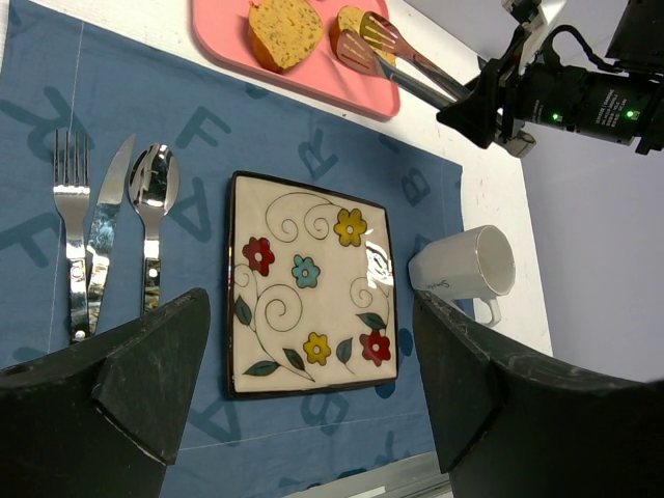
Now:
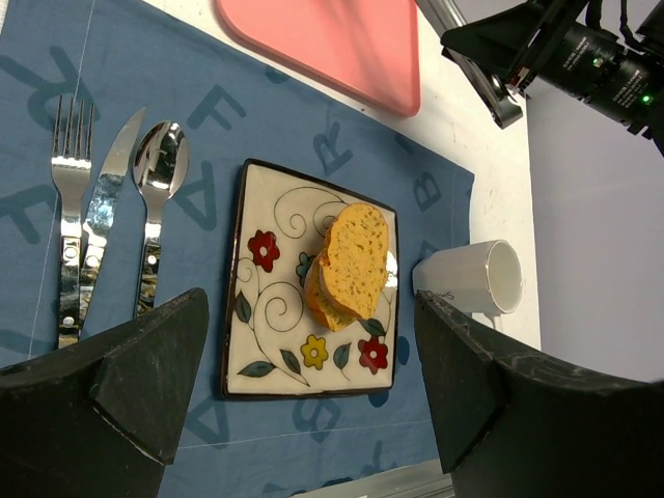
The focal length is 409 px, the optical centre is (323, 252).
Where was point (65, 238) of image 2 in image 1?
[71, 259]
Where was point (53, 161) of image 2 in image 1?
[55, 190]
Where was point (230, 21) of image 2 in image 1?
[208, 46]
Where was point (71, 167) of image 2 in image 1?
[71, 194]
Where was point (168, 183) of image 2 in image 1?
[162, 200]
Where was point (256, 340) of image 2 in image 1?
[259, 341]
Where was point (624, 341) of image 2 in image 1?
[630, 316]
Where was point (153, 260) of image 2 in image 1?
[154, 273]
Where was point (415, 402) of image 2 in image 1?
[423, 391]
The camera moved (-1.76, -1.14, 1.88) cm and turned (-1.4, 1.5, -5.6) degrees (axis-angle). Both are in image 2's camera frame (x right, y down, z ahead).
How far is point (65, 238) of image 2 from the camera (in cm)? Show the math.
Same point in image 1: (71, 259)
Lens distortion: small
Corrected for the turn = (71, 259) rotated by (1.4, -1.5, 5.6) degrees = (57, 223)
Shift in y = 223 − 238 = -15 px
Pixels from centre = 223 − 252 = -29 px
Depth = (focal length × move down − pixels from centre × move ahead) / shift = (409 × (-1.14) − (-29) × 1.88) / (-15) = (-466.26 − (-54.52)) / (-15) = -411.74 / (-15) = 27.4 cm
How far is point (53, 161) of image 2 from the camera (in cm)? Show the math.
Same point in image 1: (55, 190)
Lens distortion: small
Corrected for the turn = (55, 190) rotated by (1.4, -1.5, 5.6) degrees = (46, 152)
Shift in y = 152 − 161 = -9 px, too small to triangulate
Estimated depth ≈ 28.4 cm
